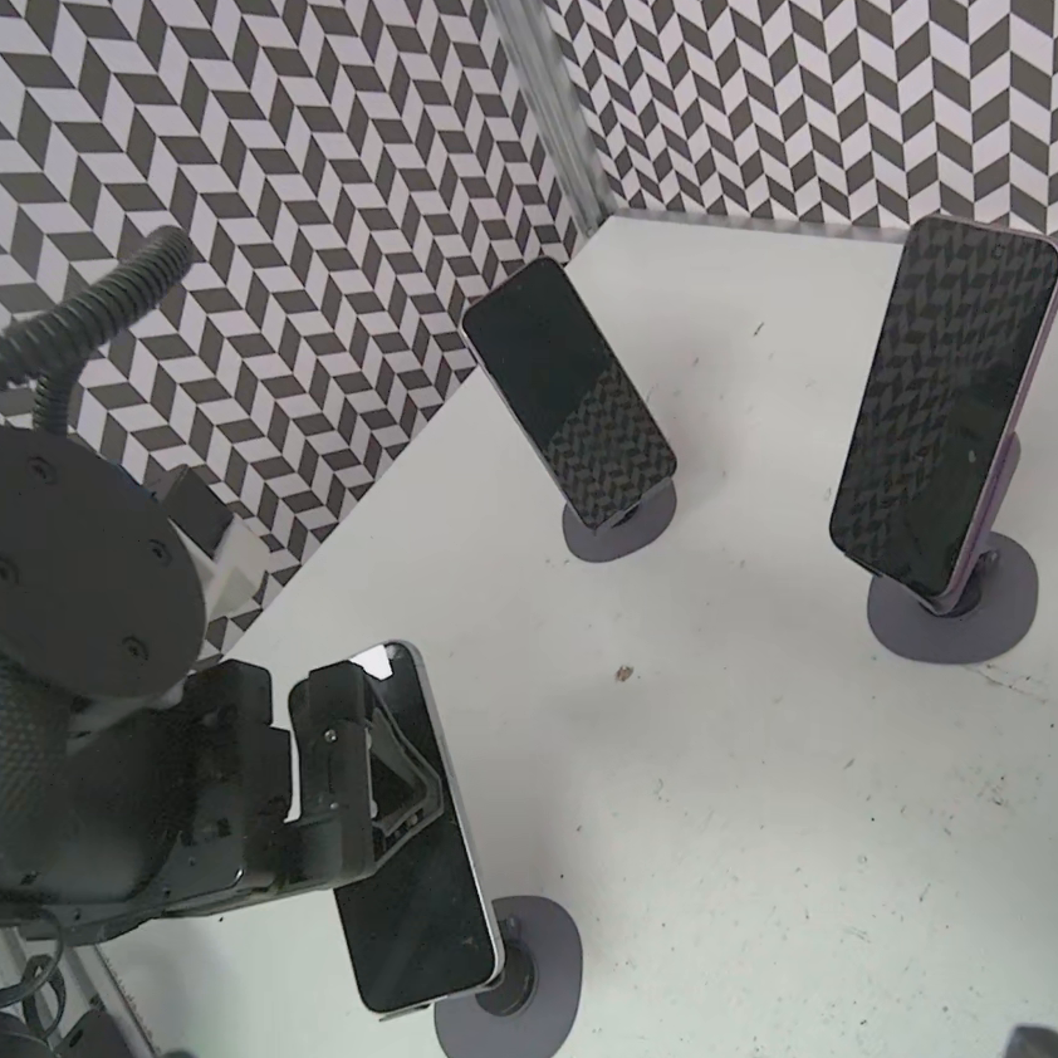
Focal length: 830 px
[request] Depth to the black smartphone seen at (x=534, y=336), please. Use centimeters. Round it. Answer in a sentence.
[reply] I'd estimate 50 centimetres.
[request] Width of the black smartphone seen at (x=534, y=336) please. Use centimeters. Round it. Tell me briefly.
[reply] About 7 centimetres across.
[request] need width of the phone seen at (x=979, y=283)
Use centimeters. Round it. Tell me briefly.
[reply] Something like 7 centimetres.
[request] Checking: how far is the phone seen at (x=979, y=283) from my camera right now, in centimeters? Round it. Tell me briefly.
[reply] Estimated at 34 centimetres.
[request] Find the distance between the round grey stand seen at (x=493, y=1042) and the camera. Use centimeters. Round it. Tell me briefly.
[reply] 41 centimetres, roughly.
